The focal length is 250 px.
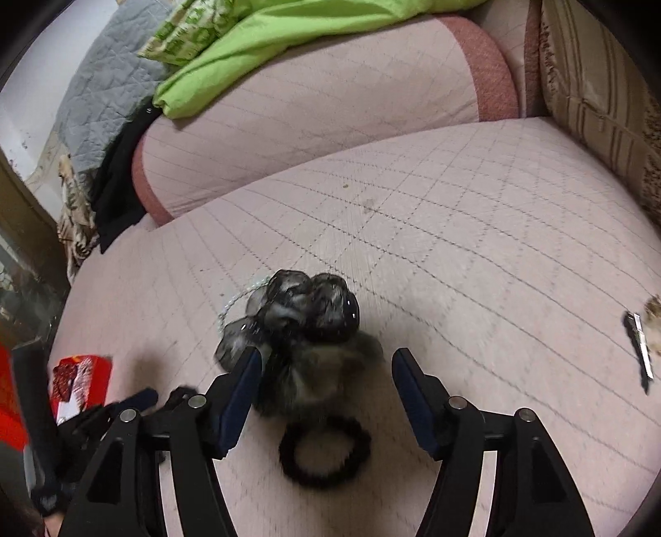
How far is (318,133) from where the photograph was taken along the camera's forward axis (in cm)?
34.2

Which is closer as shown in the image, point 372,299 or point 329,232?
point 372,299

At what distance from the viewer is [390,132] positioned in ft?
1.083

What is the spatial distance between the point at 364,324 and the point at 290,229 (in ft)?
0.454

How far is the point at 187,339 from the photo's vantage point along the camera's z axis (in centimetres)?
22.8

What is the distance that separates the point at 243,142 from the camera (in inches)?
13.97

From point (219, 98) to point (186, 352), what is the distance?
0.391 m

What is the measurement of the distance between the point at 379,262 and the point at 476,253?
7.7 centimetres

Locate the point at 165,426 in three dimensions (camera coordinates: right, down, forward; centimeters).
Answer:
(-5.4, 4.8, 6.3)

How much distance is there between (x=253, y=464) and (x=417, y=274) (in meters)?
0.182

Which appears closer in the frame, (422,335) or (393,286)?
(422,335)

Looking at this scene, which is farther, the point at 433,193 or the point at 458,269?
the point at 433,193

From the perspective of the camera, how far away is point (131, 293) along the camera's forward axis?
1.112ft

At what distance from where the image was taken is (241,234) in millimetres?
292

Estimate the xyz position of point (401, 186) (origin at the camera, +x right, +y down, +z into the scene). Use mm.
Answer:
(78, -102, 241)

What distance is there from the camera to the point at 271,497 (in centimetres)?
12.2

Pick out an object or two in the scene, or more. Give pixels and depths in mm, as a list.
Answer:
- grey scrunchie [305, 330]: 142 mm

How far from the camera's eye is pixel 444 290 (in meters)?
0.163
